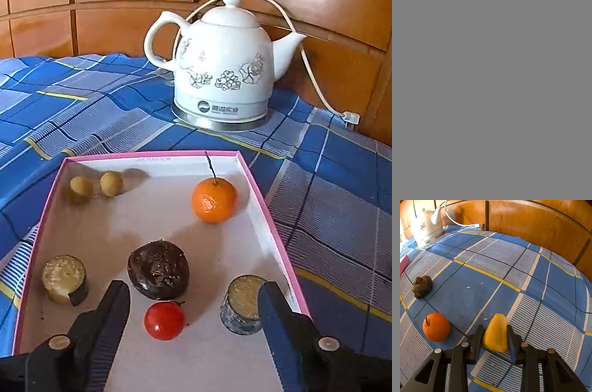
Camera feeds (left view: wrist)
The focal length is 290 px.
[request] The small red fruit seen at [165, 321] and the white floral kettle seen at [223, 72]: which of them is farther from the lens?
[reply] white floral kettle
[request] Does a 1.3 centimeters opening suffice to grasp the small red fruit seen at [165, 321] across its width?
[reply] No.
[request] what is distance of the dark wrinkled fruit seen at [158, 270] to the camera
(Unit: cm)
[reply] 19.5
